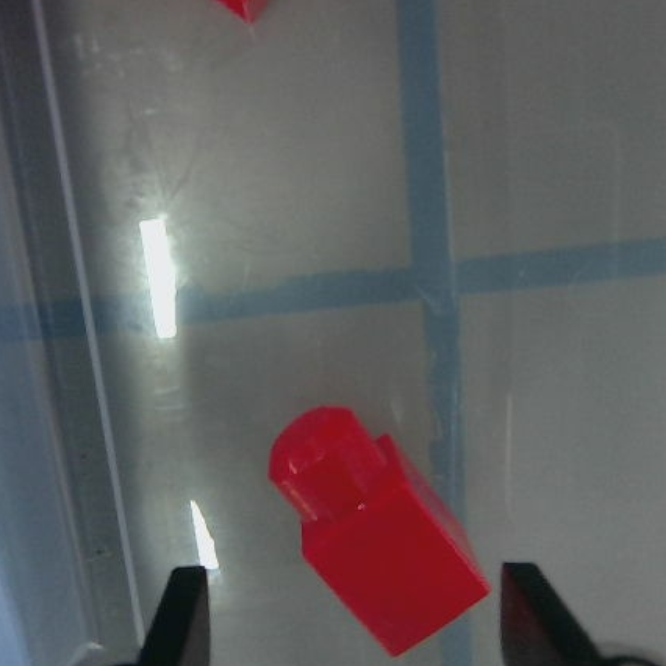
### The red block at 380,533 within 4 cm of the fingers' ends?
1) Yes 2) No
1

